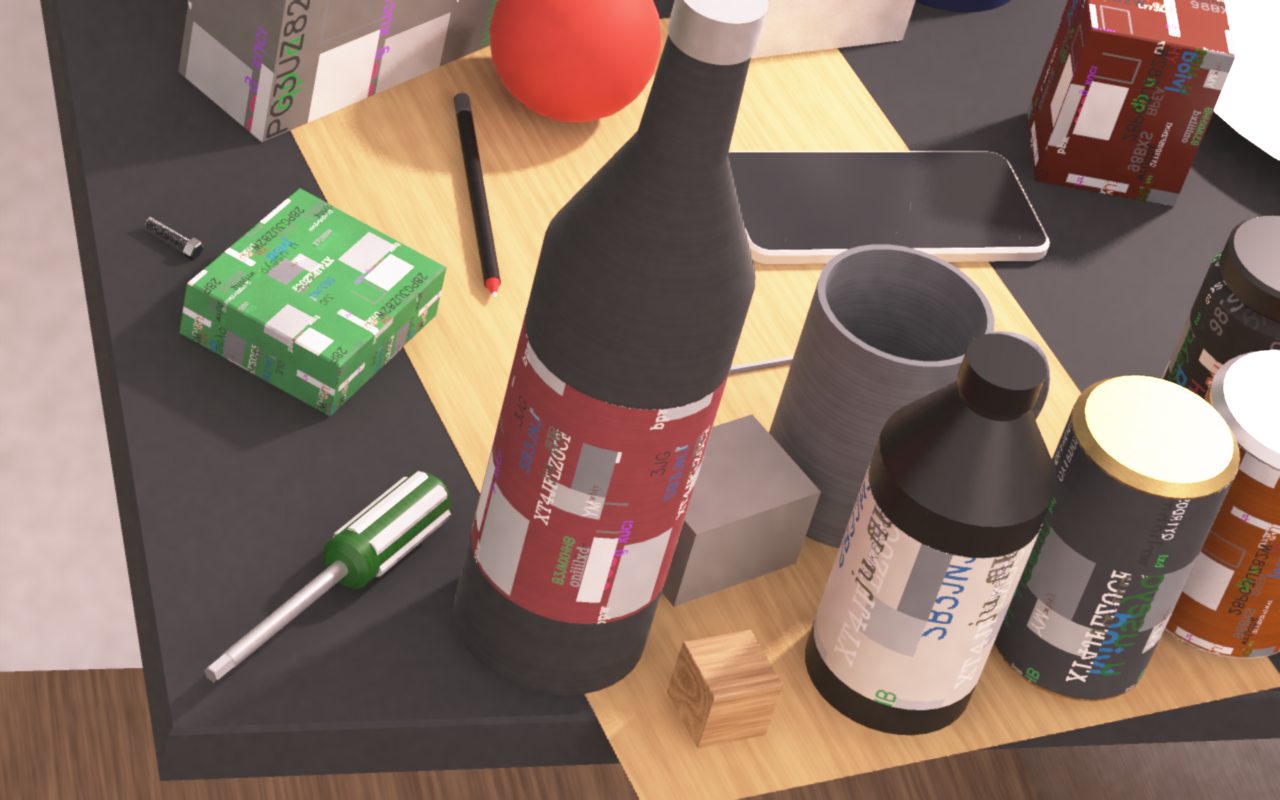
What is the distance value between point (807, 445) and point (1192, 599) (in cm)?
16.7

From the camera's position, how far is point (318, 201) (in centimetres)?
137.0

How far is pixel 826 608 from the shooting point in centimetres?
124.8

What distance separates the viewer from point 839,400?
127.7 centimetres

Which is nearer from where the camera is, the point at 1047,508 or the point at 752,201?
the point at 1047,508

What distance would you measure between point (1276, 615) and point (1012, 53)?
1.339 feet

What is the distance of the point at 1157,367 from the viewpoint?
4.768ft

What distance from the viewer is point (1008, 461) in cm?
117.5

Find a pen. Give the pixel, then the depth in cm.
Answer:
(477,193), 143.1 cm

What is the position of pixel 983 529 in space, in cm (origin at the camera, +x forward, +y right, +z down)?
(117.9, 12.5, 4.7)

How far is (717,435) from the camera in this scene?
1.296 meters

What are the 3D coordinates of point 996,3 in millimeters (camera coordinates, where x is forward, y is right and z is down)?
(1636, 179, -200)

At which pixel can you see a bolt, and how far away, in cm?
(175,238), 137.0 cm

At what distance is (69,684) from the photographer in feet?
7.660

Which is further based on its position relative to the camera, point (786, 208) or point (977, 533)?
point (786, 208)

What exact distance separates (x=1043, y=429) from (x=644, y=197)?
364 mm

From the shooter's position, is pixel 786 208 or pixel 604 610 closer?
pixel 604 610

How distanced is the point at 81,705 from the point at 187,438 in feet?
3.523

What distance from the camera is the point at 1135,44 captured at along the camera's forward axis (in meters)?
1.482
